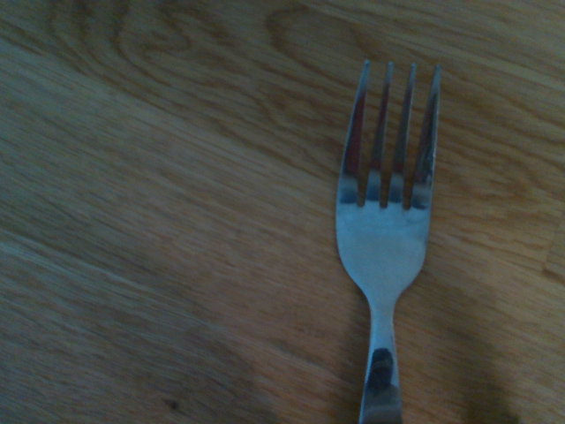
Camera-to-glossy fork at pixel (383, 238) range? Reply in plain English.
15.8 centimetres.
what is distance of the point at (23, 310) to the camera
Reply in plain English.
Looks like 15.7 centimetres.
How far from the camera would you say the point at (41, 163) is? Reply in plain English.
It's roughly 16.5 centimetres from the lens.
Need depth of the point at (200, 393) from the camera. Reply in plain English.
It's 15.2 centimetres away.
I want to know how far the point at (65, 163) is from the camera. Reply in plain English.
It's 16.5 centimetres away.
